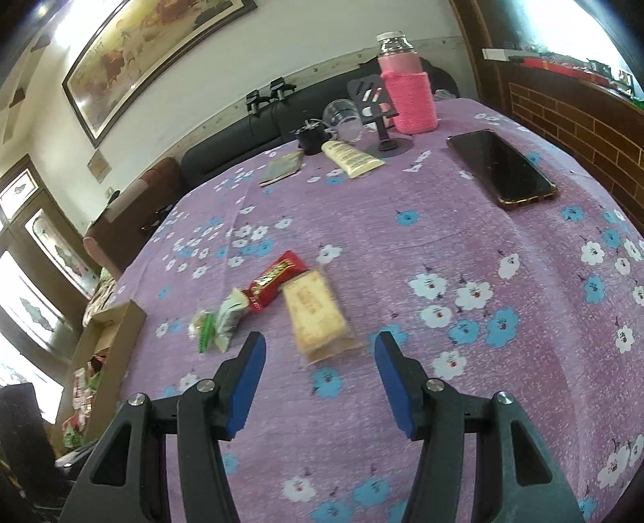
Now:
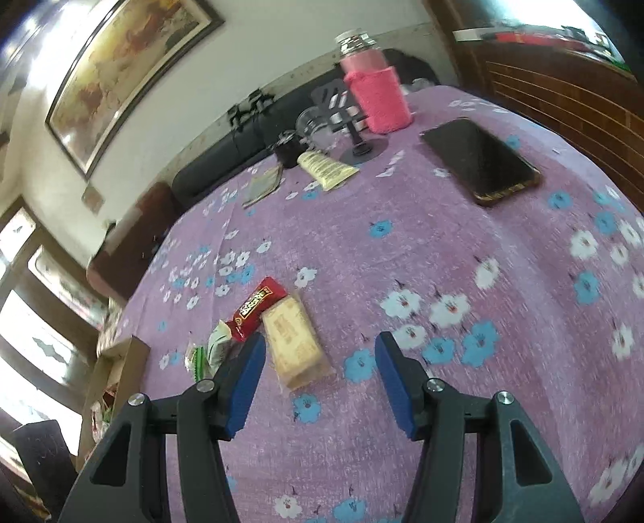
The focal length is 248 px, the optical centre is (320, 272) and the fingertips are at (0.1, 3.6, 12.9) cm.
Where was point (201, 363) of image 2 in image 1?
[208, 331]
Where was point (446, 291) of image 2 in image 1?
[470, 278]
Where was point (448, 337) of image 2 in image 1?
[473, 320]
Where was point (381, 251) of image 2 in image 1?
[408, 237]
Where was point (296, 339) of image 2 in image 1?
[320, 311]
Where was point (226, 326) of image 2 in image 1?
[242, 294]
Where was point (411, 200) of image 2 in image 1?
[437, 196]
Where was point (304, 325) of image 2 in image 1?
[329, 298]
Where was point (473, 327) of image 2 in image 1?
[496, 312]
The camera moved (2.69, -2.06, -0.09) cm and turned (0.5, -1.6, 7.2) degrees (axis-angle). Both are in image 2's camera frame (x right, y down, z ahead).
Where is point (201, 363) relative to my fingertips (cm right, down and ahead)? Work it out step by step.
Same point in image 1: (208, 331)
Lens distortion: too large to triangulate
Estimated depth ≈ 20.8 cm
Right of the camera ≈ -11.6 cm
Down from the camera ≈ 8.8 cm
Offset = (right, down, depth) - fingertips = (-11.6, 8.8, 20.8) - (0.1, 3.6, 12.9) = (-11.7, 5.2, 7.9) cm
Between the fingers? no
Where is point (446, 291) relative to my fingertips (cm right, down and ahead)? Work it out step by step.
Same point in image 1: (470, 278)
Lens distortion: too large to triangulate
Estimated depth ≈ 15.1 cm
Right of the camera ≈ 8.4 cm
Down from the camera ≈ 1.3 cm
Offset = (right, down, depth) - fingertips = (8.4, 1.3, 15.1) - (0.1, 3.6, 12.9) = (8.3, -2.3, 2.2) cm
Between the fingers? no
